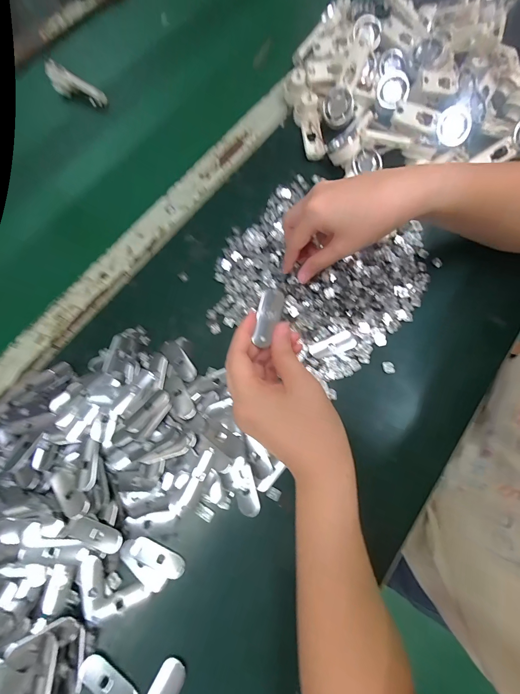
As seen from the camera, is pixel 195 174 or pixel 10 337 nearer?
pixel 195 174

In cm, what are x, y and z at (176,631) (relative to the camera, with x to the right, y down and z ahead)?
(-7.2, 24.6, 25.9)

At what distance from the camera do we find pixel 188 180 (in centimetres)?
40.2

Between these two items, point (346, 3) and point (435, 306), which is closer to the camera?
point (435, 306)

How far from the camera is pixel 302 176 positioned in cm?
39.6

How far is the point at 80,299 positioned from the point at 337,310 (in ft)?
0.99

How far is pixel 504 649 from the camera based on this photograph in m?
0.18

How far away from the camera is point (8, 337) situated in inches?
18.10

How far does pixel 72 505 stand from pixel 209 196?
1.259 ft

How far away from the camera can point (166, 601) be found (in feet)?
0.86

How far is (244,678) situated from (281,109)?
651 millimetres

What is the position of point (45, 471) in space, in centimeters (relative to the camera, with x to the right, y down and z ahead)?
(-21.0, 12.2, 29.3)

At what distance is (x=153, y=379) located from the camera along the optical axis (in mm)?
319

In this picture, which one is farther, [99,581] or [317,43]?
[317,43]

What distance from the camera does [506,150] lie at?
0.36m

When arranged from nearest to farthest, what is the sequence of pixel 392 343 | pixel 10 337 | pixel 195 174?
pixel 392 343
pixel 195 174
pixel 10 337

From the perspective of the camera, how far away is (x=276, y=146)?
1.359 feet

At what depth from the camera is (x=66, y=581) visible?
0.865ft

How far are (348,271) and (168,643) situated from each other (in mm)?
397

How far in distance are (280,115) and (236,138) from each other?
3.06 inches

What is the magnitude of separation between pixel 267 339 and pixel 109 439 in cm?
19.3

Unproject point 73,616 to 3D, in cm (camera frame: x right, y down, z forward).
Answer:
(-16.2, 23.3, 25.9)

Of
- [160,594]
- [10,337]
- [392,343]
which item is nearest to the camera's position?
[160,594]
